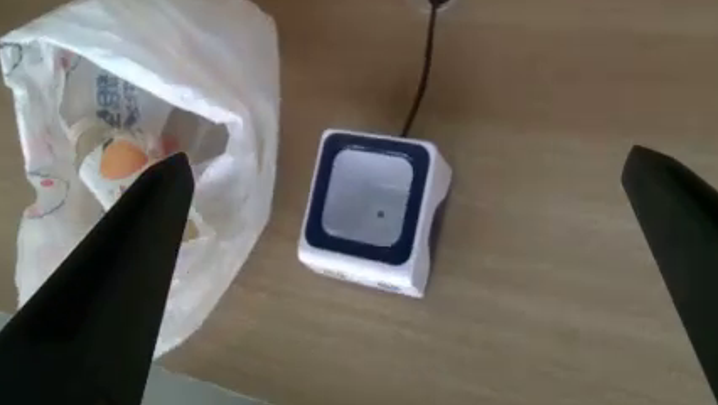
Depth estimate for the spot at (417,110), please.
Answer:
47.6 cm
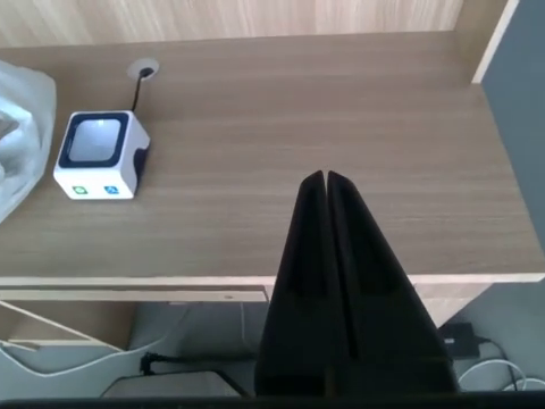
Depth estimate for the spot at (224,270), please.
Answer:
46.8 cm
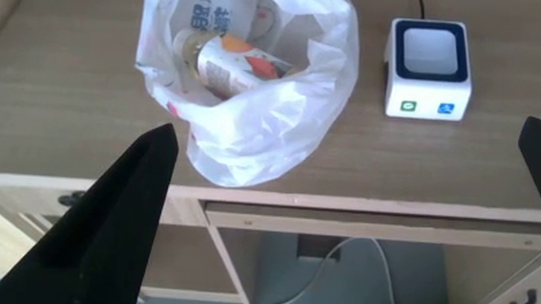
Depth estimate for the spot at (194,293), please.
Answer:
107.3 cm
